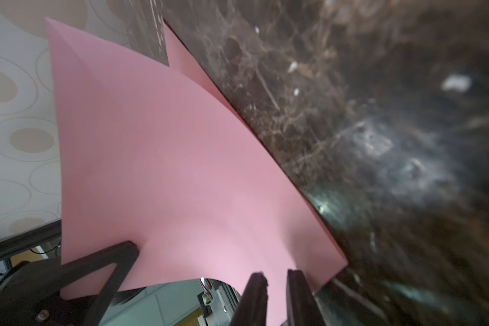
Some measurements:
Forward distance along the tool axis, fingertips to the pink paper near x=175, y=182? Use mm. Approximately 59 millimetres
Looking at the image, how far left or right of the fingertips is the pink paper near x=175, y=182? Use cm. Left by 6.7 centimetres
